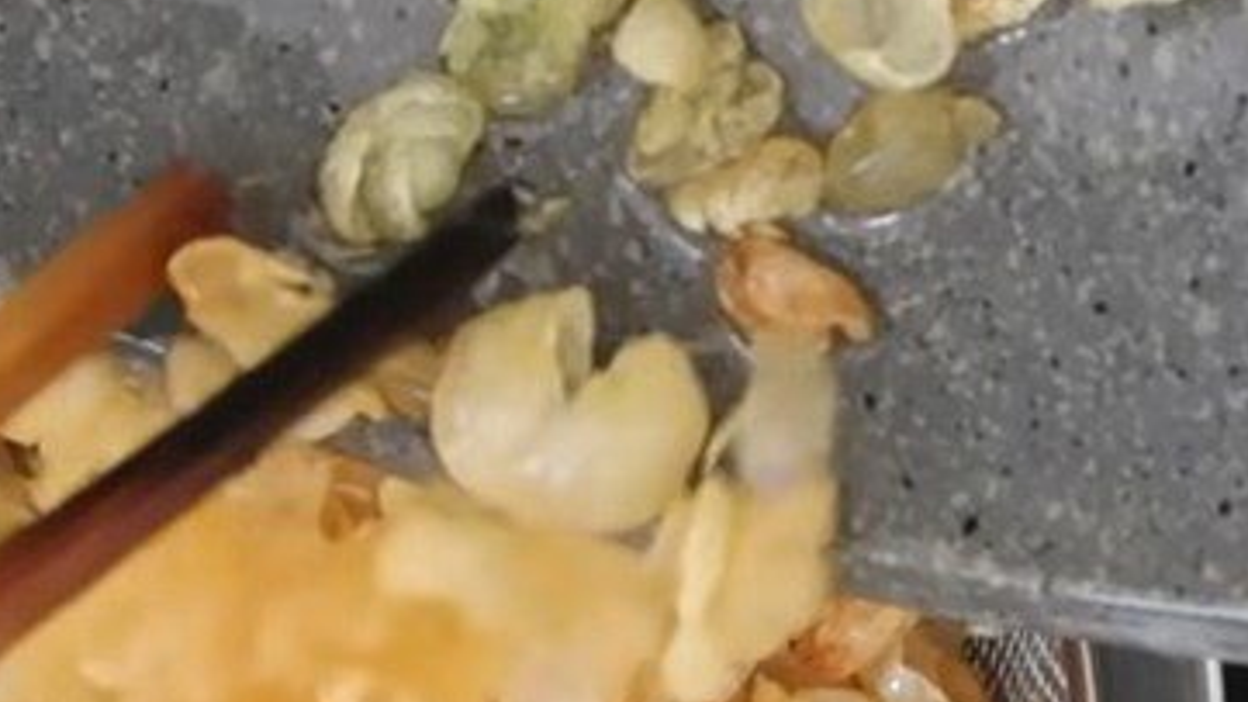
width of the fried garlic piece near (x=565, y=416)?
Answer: 0.8 in
